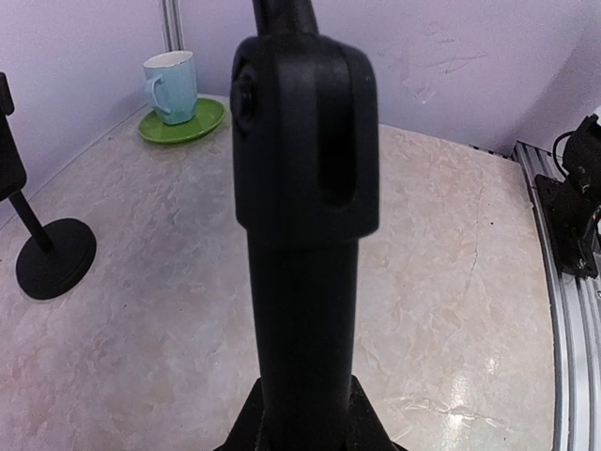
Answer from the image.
Determine whether the point at (65,375) is positioned farther from the camera than the point at (373,47). (Y/N)
N
At what distance from the camera does the point at (423,83) appear, in centimeters?
Roughly 53.0 centimeters from the viewpoint.
What distance separates the point at (423,83) from the point at (373,47), in centimeters?
That's roughly 11.1 centimeters.
Work out whether the point at (161,349) or the point at (368,273) is the more distant one.
The farther one is the point at (368,273).
What's the z-distance of the point at (170,359) from the camera, in centimeters?
Roughly 25.0 centimeters from the viewpoint.
From where this photo was taken, how far away is the point at (69,33), in centimeters?
It's about 38.6 centimeters away.
How far does the point at (65,375) sit from the point at (69,33), in centimeters?
About 50.6 centimeters.
